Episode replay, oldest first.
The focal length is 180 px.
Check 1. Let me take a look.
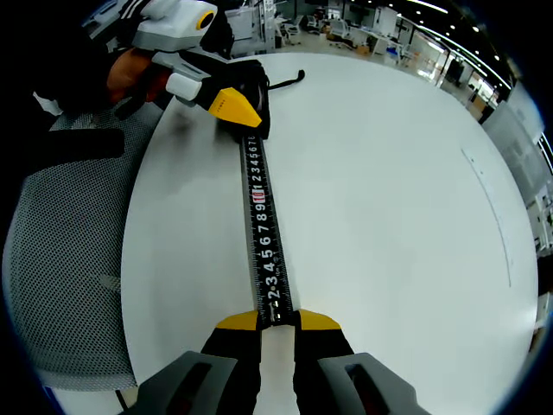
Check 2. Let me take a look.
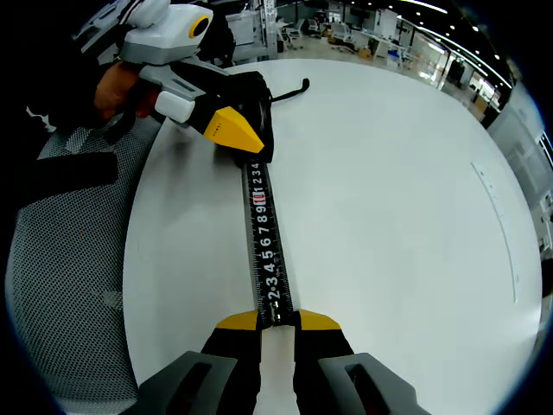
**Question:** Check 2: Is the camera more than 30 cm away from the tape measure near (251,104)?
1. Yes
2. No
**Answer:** 2

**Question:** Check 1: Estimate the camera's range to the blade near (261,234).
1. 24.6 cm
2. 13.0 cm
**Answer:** 2

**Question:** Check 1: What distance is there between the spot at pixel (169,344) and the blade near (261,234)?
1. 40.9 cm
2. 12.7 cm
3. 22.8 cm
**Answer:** 2

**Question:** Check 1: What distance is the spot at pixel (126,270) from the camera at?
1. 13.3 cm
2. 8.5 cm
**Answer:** 1

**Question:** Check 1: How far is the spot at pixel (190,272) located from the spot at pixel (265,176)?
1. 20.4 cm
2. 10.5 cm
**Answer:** 2

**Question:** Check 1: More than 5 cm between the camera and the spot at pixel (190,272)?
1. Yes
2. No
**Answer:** 1

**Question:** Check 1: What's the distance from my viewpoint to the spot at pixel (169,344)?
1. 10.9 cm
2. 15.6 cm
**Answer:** 1

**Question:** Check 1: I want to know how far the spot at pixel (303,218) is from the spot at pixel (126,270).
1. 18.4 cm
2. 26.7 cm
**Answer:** 1

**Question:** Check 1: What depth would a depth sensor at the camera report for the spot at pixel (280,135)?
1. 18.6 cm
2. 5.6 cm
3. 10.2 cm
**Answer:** 1

